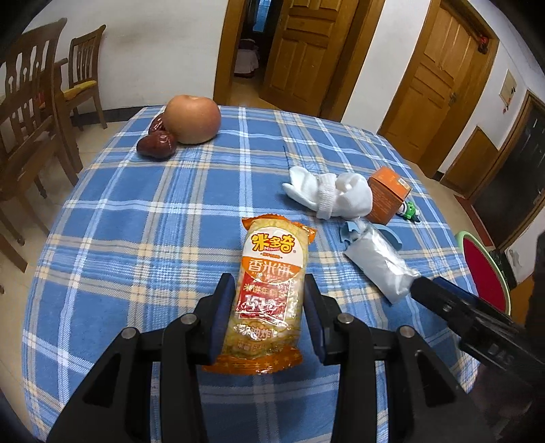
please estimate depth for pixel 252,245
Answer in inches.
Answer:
4.8
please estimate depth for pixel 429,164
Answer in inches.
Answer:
69.5
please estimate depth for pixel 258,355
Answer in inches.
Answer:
3.6
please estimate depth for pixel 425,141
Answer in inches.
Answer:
66.4
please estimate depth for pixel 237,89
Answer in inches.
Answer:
84.4
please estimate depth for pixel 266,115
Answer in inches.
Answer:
13.6
